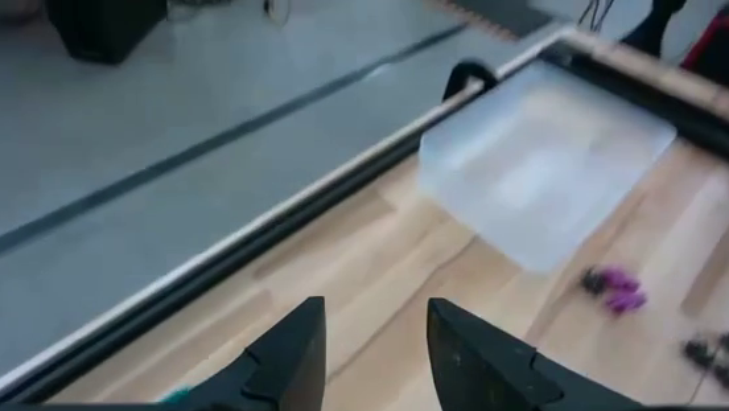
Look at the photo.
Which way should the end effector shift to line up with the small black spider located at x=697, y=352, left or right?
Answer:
right
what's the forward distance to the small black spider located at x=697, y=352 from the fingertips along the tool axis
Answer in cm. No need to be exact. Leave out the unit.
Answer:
23
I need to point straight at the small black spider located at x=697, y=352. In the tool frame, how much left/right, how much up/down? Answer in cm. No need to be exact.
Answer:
right 31, down 17
